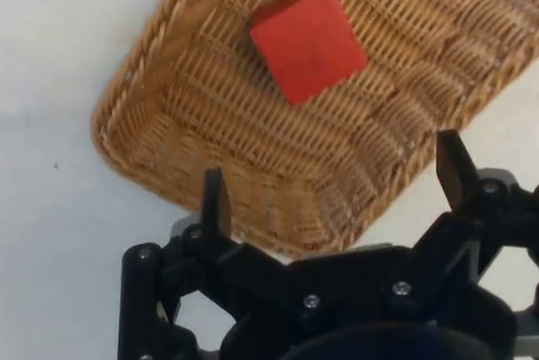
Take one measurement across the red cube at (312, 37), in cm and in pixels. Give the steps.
Real size ≈ 4.6 cm
Opposite edges: (266, 62), (346, 20)
Apparent size = √((346 − 266)² + (62 − 20)²) = 90 px
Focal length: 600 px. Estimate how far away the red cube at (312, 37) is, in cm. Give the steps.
Depth = focal length × real size / apparent size = 600 × 4.6 / 90 = 30.7 cm
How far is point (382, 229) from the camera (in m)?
0.485
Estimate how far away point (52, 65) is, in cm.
40.5
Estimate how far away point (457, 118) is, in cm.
36.0
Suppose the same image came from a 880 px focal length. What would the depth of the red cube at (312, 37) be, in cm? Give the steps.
Depth = focal length × real size / apparent size = 880 × 4.6 / 90 = 45.0 cm
